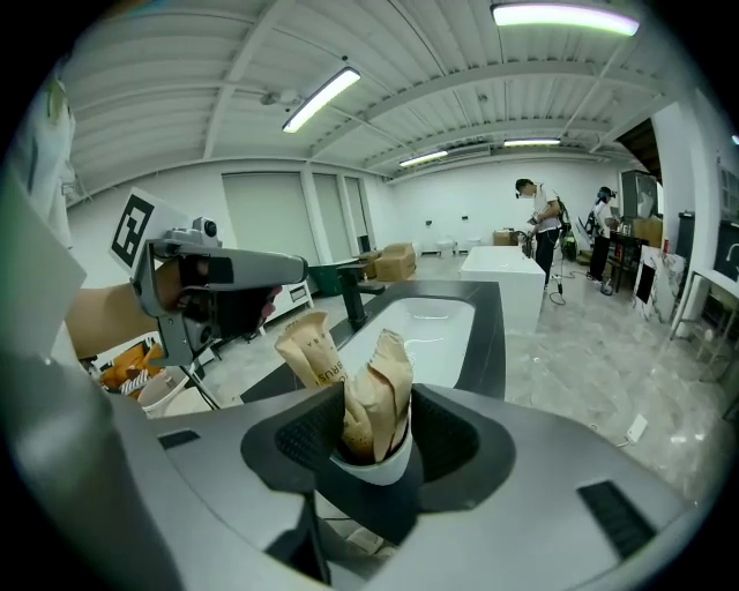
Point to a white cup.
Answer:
(375, 468)

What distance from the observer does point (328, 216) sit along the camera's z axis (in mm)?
4006

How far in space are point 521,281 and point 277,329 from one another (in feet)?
10.564

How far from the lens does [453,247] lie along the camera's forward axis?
4.974 meters

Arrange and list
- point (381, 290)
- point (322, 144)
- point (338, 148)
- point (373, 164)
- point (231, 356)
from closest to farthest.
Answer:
1. point (381, 290)
2. point (231, 356)
3. point (322, 144)
4. point (338, 148)
5. point (373, 164)

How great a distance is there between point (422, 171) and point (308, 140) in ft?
10.810

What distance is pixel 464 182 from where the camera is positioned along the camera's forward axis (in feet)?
13.766

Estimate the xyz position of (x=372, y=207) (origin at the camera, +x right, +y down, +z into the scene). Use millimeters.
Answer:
(5, -2702, 4810)

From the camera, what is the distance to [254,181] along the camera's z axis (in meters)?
2.602

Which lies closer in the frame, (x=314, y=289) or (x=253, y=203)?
(x=253, y=203)

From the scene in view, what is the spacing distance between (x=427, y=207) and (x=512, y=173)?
2683 mm

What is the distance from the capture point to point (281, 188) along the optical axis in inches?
118.90

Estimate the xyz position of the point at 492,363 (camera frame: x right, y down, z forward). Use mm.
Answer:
(248, 133, 308)

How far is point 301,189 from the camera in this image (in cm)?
337.2

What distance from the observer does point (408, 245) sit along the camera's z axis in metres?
4.037

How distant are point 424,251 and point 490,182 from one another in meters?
2.935

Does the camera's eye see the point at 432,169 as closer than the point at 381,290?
No

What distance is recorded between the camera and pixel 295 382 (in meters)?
0.398
